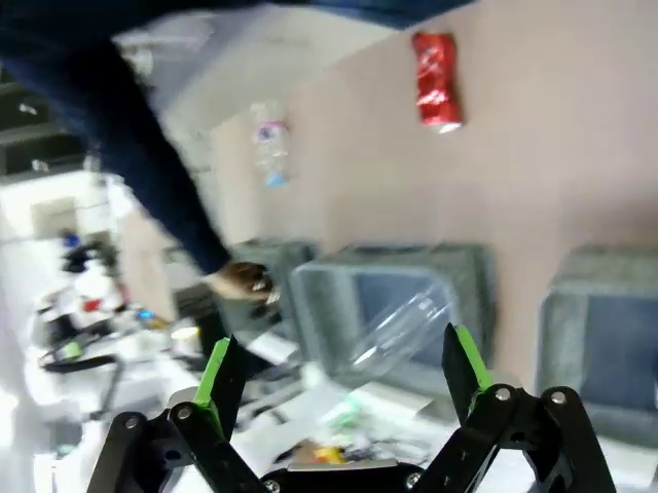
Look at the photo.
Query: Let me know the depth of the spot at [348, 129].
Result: Approximately 589 mm.
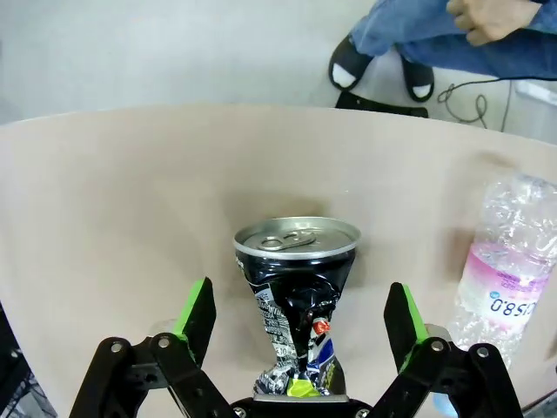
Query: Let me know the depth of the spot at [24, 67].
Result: Approximately 702 mm.
